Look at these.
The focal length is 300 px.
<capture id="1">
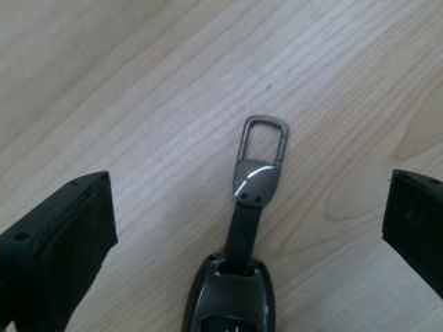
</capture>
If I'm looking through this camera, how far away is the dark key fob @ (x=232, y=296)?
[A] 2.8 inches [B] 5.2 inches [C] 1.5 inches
B
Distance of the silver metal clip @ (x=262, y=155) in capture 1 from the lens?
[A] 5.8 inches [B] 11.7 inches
A
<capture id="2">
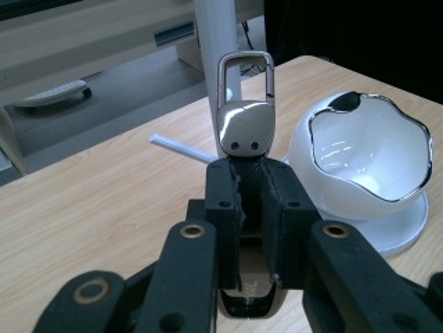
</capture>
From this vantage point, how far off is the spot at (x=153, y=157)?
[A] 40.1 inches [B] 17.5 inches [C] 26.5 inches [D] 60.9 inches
B
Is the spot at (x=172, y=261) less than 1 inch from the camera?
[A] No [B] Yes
A
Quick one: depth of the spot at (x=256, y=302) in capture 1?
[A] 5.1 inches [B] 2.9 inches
A
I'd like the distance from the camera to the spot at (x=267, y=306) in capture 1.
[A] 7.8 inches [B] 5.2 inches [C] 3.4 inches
B
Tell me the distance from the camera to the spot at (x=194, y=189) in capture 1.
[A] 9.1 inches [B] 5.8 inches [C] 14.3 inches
B
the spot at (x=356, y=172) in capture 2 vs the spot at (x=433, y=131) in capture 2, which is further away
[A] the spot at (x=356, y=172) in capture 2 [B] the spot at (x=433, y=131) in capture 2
B
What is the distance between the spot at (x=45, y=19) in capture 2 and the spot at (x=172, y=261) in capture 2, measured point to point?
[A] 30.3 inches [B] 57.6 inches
B
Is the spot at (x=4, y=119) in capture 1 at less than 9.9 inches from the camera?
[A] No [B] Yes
B
